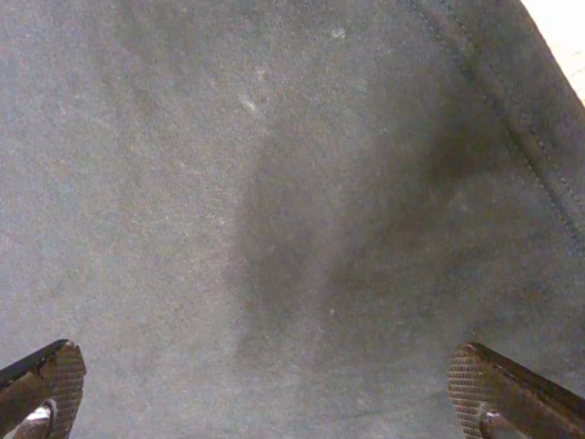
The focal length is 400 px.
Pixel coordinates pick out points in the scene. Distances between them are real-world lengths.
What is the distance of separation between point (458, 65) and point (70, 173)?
0.574ft

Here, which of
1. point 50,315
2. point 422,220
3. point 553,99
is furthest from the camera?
point 50,315

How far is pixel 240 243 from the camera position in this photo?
172 millimetres

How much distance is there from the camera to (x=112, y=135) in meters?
0.174

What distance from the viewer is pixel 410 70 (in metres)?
0.135

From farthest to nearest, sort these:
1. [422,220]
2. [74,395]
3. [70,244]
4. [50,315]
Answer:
1. [50,315]
2. [70,244]
3. [422,220]
4. [74,395]

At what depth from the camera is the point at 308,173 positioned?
15.5cm

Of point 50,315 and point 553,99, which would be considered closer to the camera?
point 553,99

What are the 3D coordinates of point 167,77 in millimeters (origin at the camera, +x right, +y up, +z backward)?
(-52, 59, -159)

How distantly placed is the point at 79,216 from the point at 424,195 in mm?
163

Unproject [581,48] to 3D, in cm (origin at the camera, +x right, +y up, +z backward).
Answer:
(8.5, 5.1, -12.2)

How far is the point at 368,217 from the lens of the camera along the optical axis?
15.3 centimetres

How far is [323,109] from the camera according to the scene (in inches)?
5.76

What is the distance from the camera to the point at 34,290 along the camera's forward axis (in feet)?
0.716

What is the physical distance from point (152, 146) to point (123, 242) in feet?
0.171

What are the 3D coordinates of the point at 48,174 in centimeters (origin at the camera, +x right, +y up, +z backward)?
(-12.4, 2.3, -19.1)

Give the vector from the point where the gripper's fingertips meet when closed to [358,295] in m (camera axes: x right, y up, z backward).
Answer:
(0.034, 0.003, -0.069)

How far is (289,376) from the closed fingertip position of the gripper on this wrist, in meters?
0.099

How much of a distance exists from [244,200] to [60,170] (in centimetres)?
9.9

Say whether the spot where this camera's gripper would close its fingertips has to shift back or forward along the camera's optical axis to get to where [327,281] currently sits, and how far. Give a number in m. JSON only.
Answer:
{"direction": "forward", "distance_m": 0.071}

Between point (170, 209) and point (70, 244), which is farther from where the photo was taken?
point (70, 244)

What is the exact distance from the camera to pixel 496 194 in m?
0.139

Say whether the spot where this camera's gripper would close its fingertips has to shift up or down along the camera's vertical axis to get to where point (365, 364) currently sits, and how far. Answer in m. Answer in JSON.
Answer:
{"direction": "down", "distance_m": 0.028}

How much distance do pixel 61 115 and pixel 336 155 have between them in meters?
0.131

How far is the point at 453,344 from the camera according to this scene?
0.159 m

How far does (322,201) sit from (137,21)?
105mm

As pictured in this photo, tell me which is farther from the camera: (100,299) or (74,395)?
(100,299)
